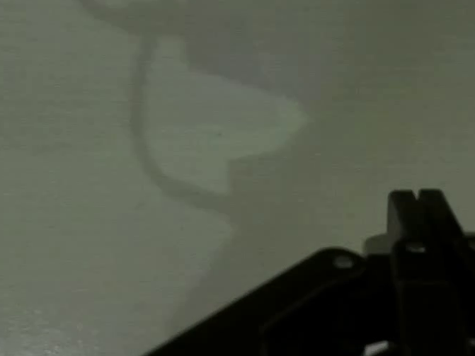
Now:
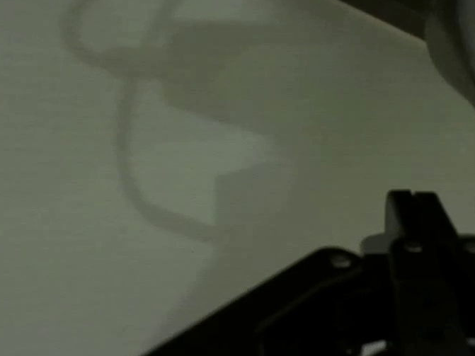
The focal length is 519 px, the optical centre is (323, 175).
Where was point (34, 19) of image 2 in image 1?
out of view
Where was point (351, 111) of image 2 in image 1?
[399, 19]
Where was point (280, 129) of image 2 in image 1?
[324, 29]
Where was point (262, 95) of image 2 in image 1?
out of view
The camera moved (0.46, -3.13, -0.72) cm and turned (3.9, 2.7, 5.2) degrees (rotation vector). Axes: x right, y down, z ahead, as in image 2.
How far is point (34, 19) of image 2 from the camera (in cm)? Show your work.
Match in image 1: out of view, so can't triangulate
Depth by eye: about 24.9 cm
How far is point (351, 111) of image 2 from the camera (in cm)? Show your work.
Match in image 1: (399, 19)
Lens distortion: small
Without the rotation = (399, 19) rotated by (-3.9, -2.7, -5.2) degrees = (361, 52)
Disparity in y = 52 - 111 = -59 px
Pixels from centre = 52 - 175 = -123 px
Depth = (focal length * move down - pixels from centre * move ahead) / disparity = (519 * (-3.13) - (-123) * (-0.72)) / (-59) = (-1624.47 - 88.56) / (-59) = -1713.03 / (-59) = 29.0 cm
